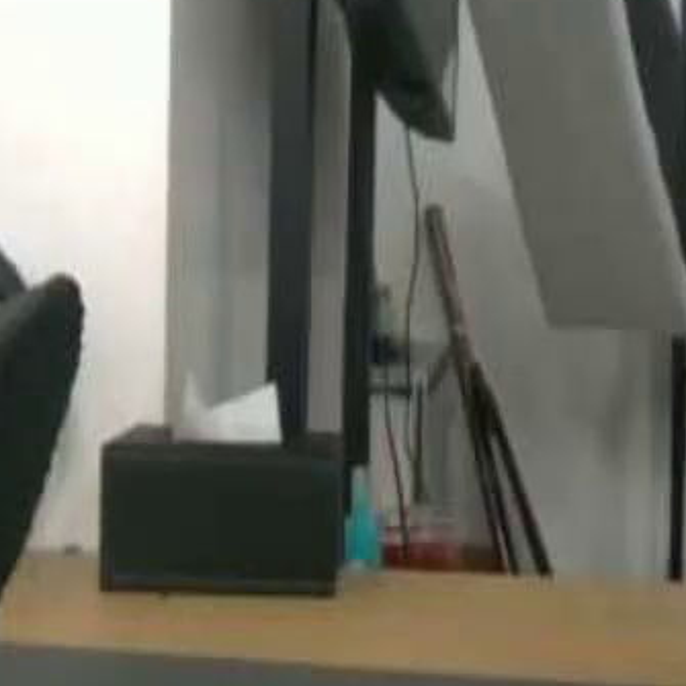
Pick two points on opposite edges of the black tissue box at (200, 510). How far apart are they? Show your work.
Actual size ≈ 20.0 cm
Endpoints: (102, 508), (340, 513)
Apparent size = √((340 − 102)² + (513 − 508)²) = 238 px
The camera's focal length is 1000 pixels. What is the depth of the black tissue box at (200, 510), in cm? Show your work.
Distance from the camera = focal length × actual size ÷ apparent size = 1000 × 20.0 ÷ 238 = 84.0 cm
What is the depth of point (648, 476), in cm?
320.6
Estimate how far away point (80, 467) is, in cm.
97.1
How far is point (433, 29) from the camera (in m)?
1.09
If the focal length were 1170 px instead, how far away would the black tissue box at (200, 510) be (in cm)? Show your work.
Distance from the camera = focal length × actual size ÷ apparent size = 1170 × 20.0 ÷ 238 = 98.3 cm
